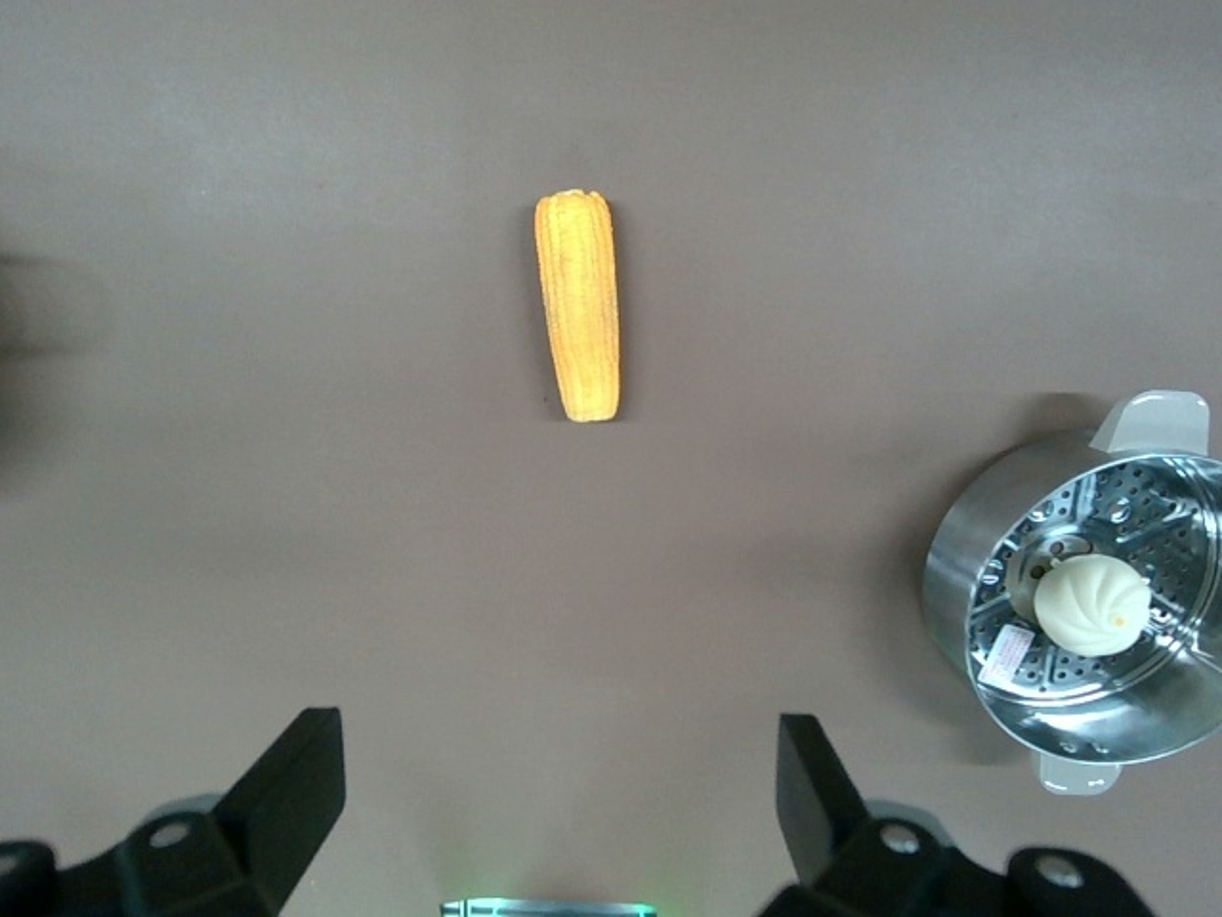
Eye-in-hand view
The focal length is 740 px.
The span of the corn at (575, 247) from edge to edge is 47 mm.
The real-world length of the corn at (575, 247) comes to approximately 153 mm.
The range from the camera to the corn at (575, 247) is 477 mm.
